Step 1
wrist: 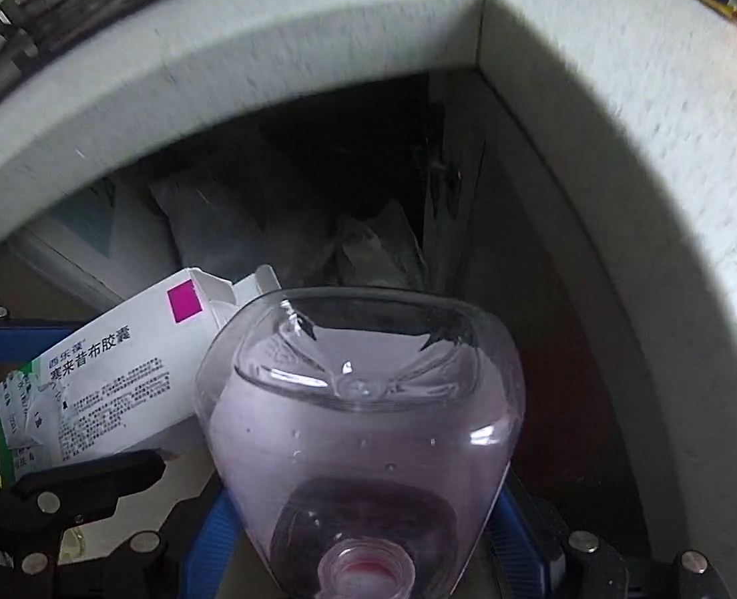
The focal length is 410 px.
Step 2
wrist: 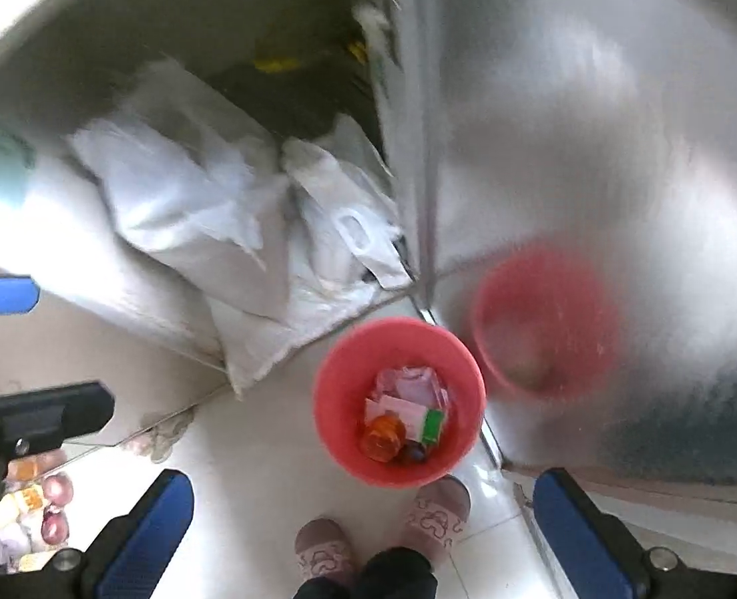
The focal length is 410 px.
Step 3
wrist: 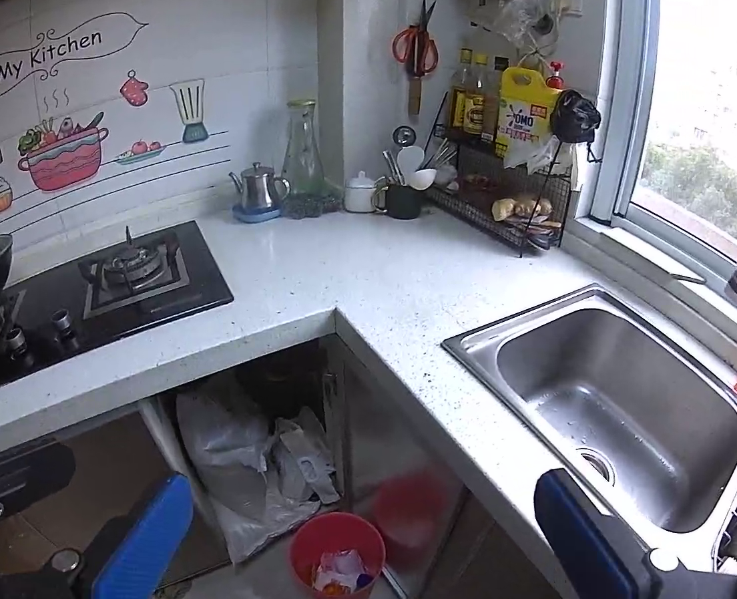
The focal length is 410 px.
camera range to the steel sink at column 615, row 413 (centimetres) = 58
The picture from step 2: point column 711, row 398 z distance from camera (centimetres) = 10
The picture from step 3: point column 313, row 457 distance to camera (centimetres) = 86
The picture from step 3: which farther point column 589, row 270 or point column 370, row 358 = point column 589, row 270
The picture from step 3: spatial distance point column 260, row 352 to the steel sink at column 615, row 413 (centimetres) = 58
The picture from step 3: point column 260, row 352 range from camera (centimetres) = 52
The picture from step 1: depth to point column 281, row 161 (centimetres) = 50
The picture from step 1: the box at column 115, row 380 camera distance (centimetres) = 12
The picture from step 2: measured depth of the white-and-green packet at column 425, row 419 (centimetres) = 62
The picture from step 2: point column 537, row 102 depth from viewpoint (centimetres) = 14
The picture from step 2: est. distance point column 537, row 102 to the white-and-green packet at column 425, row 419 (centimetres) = 55
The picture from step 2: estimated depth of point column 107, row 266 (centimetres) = 39
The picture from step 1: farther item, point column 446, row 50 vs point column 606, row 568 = point column 446, row 50
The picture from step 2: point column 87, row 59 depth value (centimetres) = 28
